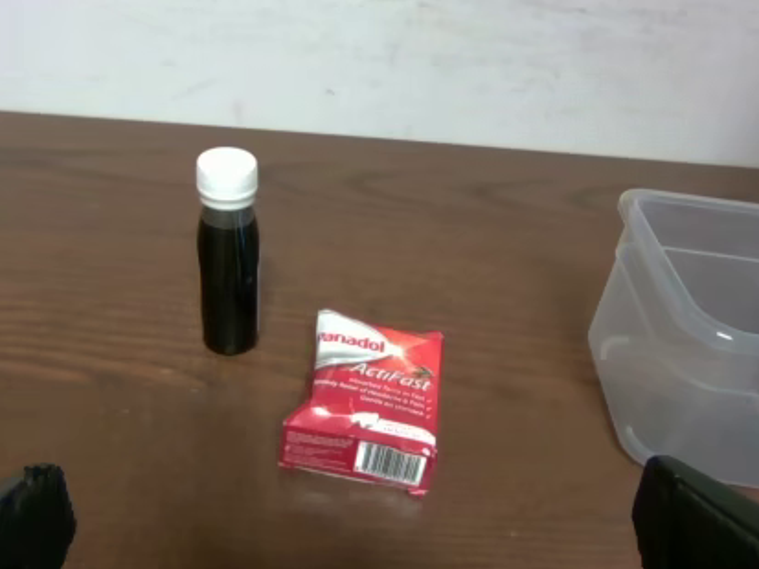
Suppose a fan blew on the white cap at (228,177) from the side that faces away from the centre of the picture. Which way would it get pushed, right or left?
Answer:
Right.
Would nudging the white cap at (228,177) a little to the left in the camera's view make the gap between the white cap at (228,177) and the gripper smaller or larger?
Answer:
Larger.
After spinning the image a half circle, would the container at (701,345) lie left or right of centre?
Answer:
Left.
